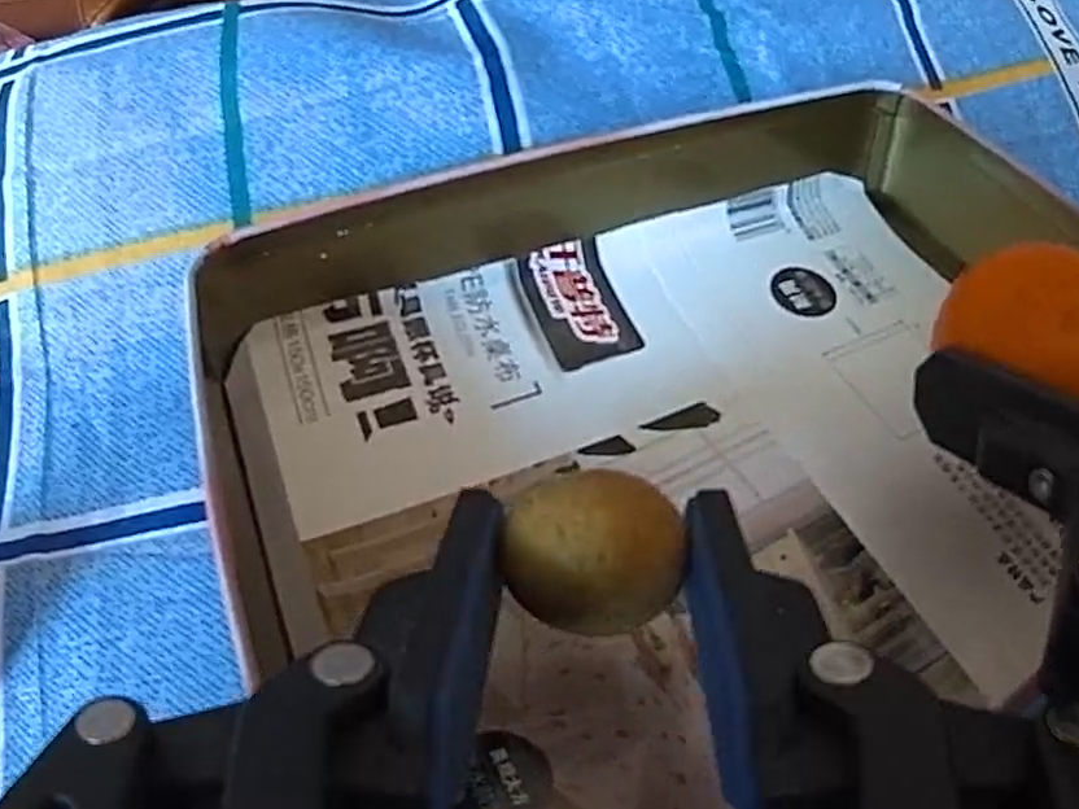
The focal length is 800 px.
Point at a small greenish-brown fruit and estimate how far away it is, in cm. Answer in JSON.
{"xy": [595, 551], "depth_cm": 10.4}
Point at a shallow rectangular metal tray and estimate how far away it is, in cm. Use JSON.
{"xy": [537, 195], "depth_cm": 19.1}
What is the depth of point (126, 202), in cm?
19.3
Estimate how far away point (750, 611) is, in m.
0.085
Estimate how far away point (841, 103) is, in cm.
21.4
